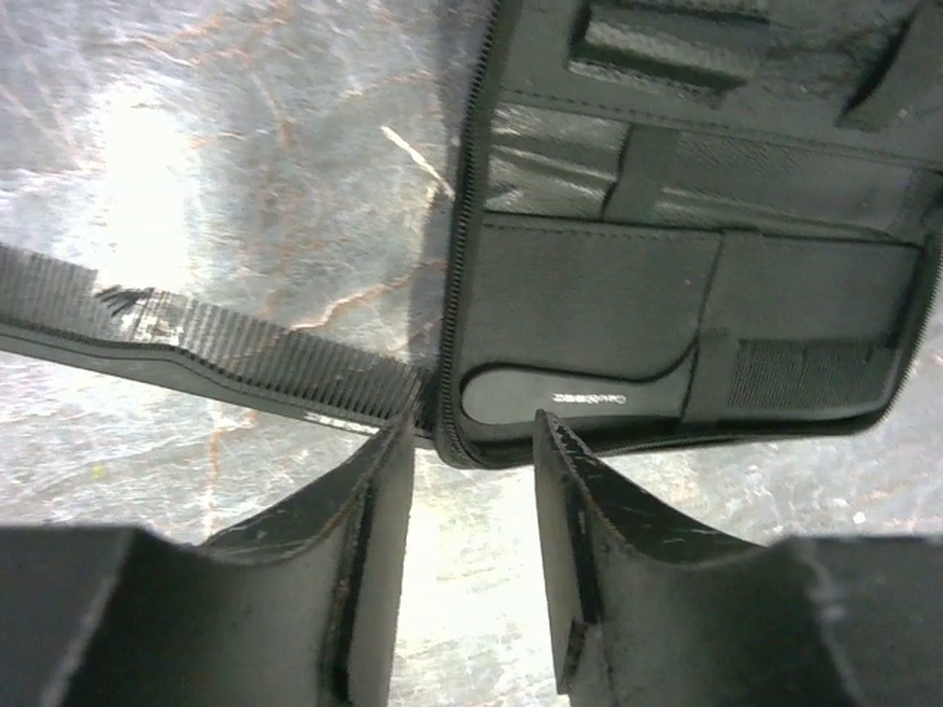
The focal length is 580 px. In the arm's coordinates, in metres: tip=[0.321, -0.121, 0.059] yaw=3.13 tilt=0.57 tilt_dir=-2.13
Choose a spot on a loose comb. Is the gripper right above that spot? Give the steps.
Loose comb: pixel (221, 354)
Where the gripper would land: (430, 360)
Offset right in the image ≈ -0.062 m
Offset up in the image ≈ 0.009 m
Image right, in the arm's axes = (cos(yaw), sin(yaw)) = (cos(3.13), sin(3.13)) = (-1.000, 0.012)
Image up, in the arm's axes = (-sin(yaw), cos(yaw)) = (-0.012, -1.000)
Move = offset right × image right + offset up × image up = -0.062 × (-1.000, 0.012) + 0.009 × (-0.012, -1.000) = (0.062, -0.010) m
Target = tip + move = (0.321, -0.121) + (0.062, -0.010) = (0.383, -0.131) m
Distance to move = √(0.062² + (-0.010)²) = 0.063 m
Lined up (within 0.02 m)? 0.063 ≥ 0.02, so no
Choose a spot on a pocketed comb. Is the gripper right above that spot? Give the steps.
Pocketed comb: pixel (590, 394)
Where the gripper would land: (430, 360)
Offset right in the image ≈ 0.060 m
Offset up in the image ≈ -0.021 m
Image right, in the arm's axes = (cos(yaw), sin(yaw)) = (cos(3.13), sin(3.13)) = (-1.000, 0.012)
Image up, in the arm's axes = (-sin(yaw), cos(yaw)) = (-0.012, -1.000)
Move = offset right × image right + offset up × image up = 0.060 × (-1.000, 0.012) + (-0.021) × (-0.012, -1.000) = (-0.060, 0.022) m
Target = tip + move = (0.321, -0.121) + (-0.060, 0.022) = (0.261, -0.099) m
Distance to move = √((-0.060)² + 0.022²) = 0.064 m
Lined up (within 0.02 m)? 0.064 ≥ 0.02, so no
